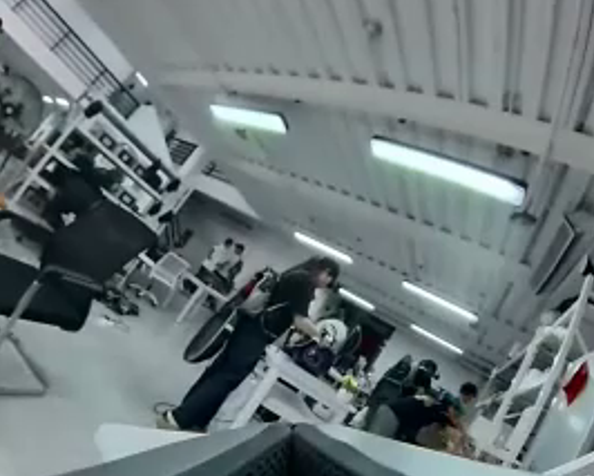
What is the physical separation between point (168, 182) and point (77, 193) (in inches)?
56.45

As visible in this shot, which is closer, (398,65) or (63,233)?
(63,233)

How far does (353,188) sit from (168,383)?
313.1 centimetres

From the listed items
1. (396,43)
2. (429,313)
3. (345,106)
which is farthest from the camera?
(429,313)

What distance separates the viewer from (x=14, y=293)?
3.587ft

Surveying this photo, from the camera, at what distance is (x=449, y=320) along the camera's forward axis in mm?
4820

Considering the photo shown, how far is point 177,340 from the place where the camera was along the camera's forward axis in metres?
4.004

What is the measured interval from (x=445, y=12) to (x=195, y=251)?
4.804 metres

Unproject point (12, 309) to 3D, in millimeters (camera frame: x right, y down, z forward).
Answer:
(-1052, 253, 1011)

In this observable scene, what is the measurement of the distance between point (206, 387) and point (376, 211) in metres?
3.120

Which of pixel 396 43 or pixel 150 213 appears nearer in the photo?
pixel 396 43

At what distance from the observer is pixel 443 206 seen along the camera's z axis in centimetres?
349.7

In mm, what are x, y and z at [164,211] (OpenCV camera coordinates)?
(-1895, -397, 4648)

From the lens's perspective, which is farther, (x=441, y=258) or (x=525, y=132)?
(x=441, y=258)

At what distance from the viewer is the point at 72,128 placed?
340.2 cm

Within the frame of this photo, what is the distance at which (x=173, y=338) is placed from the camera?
3.937 metres

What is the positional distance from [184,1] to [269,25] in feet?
3.213

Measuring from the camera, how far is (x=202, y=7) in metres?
2.815

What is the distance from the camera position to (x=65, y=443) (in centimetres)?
111.5

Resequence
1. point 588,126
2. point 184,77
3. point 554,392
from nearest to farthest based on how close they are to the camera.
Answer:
point 554,392 → point 588,126 → point 184,77

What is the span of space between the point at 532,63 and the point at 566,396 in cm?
179.1

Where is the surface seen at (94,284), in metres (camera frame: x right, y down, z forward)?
(-0.858, 0.192, 1.299)

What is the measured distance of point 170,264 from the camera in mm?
4869
